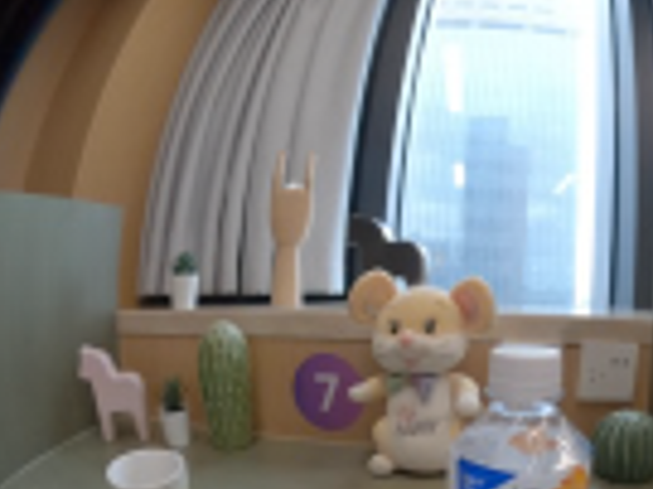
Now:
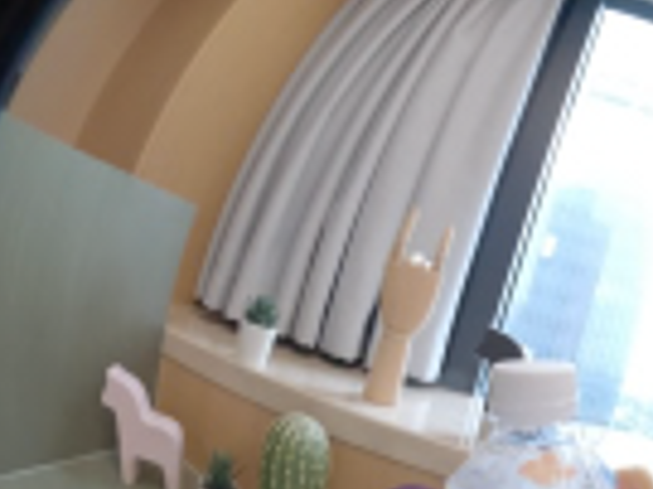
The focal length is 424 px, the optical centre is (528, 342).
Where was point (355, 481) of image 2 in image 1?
[273, 368]
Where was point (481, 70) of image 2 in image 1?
[331, 28]
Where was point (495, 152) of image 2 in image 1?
[353, 90]
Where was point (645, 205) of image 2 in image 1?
[506, 101]
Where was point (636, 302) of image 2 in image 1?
[515, 187]
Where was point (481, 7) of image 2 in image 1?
out of view
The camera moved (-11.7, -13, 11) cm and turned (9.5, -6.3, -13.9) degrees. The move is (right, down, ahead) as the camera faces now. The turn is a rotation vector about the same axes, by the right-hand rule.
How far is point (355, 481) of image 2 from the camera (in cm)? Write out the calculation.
In image 1: (273, 368)
Lens distortion: too large to triangulate
Estimated depth ~ 48.8 cm
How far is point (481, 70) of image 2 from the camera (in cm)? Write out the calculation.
In image 1: (331, 28)
Lens distortion: too large to triangulate
Estimated depth ~ 84.7 cm
